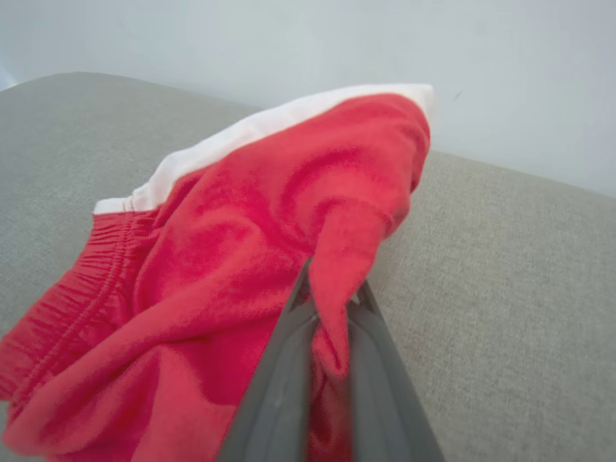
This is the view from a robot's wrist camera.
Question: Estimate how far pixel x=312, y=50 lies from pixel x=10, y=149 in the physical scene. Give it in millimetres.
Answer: 352 millimetres

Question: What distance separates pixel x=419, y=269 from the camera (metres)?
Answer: 0.183 metres

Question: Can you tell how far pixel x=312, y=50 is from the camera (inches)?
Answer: 17.5 inches

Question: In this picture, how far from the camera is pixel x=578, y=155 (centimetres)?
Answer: 34.8 centimetres

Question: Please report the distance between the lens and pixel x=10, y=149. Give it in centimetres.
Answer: 31.3 centimetres

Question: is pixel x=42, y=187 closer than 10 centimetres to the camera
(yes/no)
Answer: no

